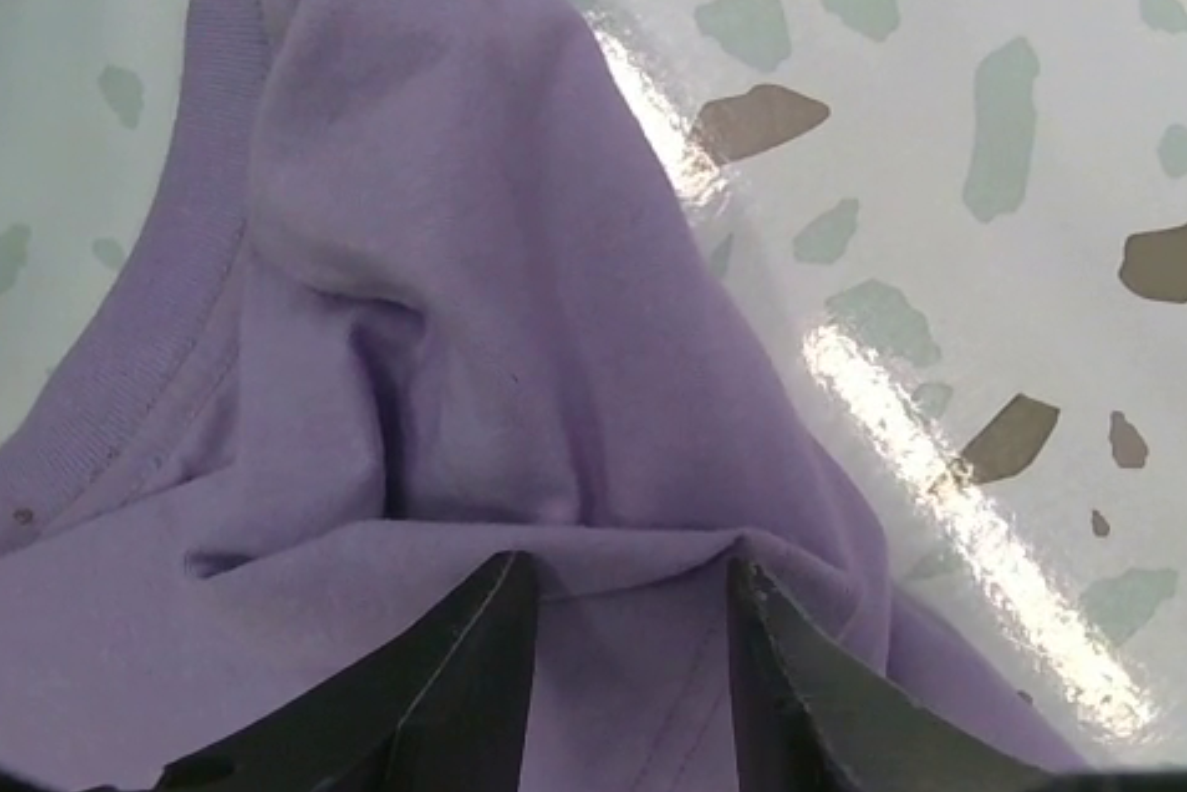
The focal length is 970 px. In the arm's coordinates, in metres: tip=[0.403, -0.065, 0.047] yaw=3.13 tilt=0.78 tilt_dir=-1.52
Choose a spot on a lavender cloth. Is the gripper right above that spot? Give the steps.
Lavender cloth: pixel (411, 334)
Spot straight below the gripper: (630, 576)
Gap right in the picture ≈ -0.039 m
Gap up in the picture ≈ 0.039 m
Picture right, in the arm's axes = (cos(yaw), sin(yaw)) = (cos(3.13), sin(3.13)) = (-1.000, 0.012)
Picture up, in the arm's axes = (-sin(yaw), cos(yaw)) = (-0.012, -1.000)
Move = gap right × picture right + gap up × picture up = -0.039 × (-1.000, 0.012) + 0.039 × (-0.012, -1.000) = (0.039, -0.039) m
Target = tip + move = (0.403, -0.065) + (0.039, -0.039) = (0.442, -0.104) m
Length of the move = √(0.039² + (-0.039)²) = 0.055 m
Lined up (within 0.02 m)? 0.055 ≥ 0.02, so no
